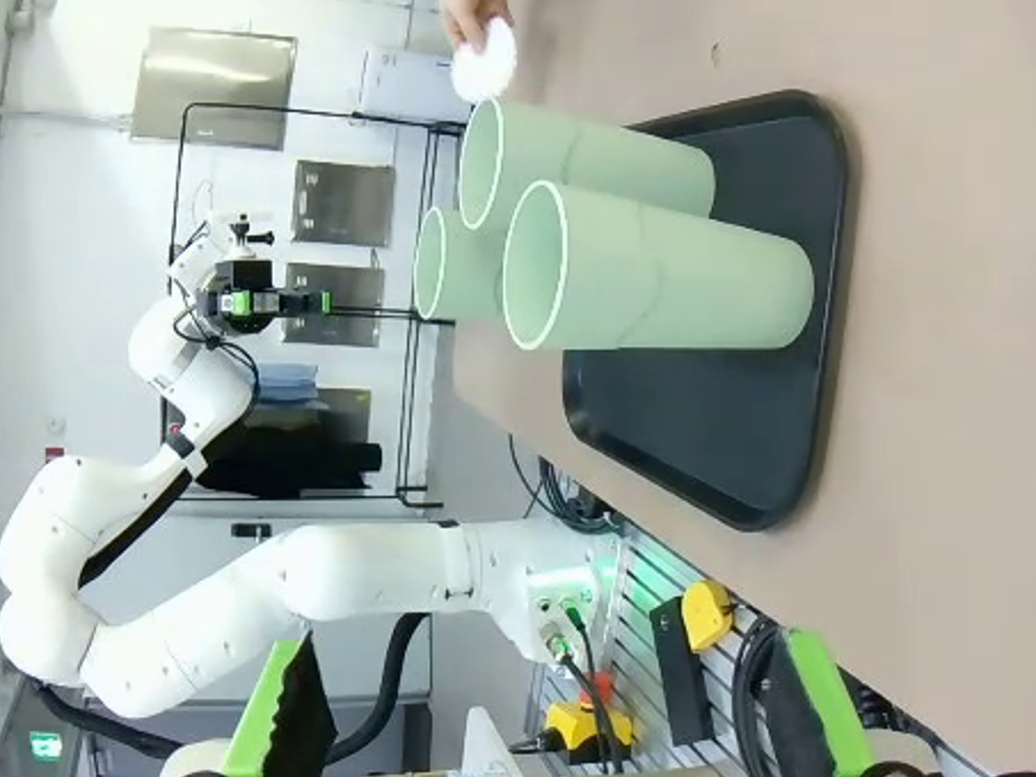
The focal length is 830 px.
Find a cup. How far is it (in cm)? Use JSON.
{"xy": [604, 270], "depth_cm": 38.5}
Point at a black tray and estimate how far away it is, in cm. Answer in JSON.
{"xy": [716, 426], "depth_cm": 53.2}
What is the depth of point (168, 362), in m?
0.948
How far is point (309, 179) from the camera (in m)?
4.064
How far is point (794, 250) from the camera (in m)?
0.448
